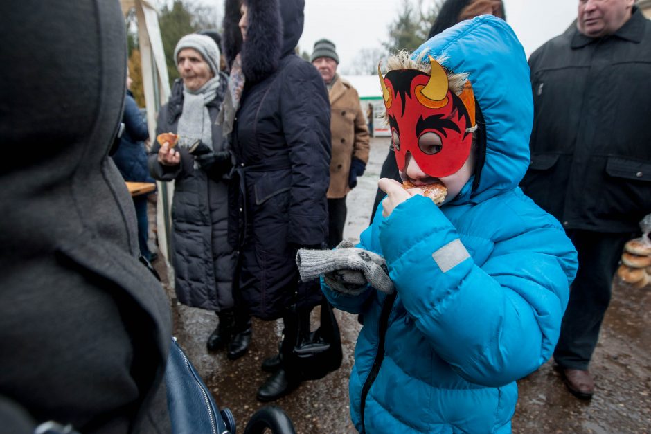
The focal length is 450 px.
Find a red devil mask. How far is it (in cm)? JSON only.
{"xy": [429, 119], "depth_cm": 76.8}
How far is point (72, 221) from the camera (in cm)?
46.8
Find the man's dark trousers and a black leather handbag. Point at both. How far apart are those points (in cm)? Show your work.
Man's dark trousers: at (589, 296), depth ≈ 148.7 cm
Black leather handbag: at (312, 345), depth ≈ 134.6 cm
Difference across the image ≈ 91.0 cm
Depth difference = 148.7 - 134.6 = 14.1 cm
Straight-line distance = sqrt(difference across the image^2 + depth difference^2) = sqrt(91.0^2 + 14.1^2) = 92.1 cm
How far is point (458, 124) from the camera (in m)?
0.753
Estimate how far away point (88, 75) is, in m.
0.456
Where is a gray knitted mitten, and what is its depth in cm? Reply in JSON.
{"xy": [345, 268], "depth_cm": 77.8}
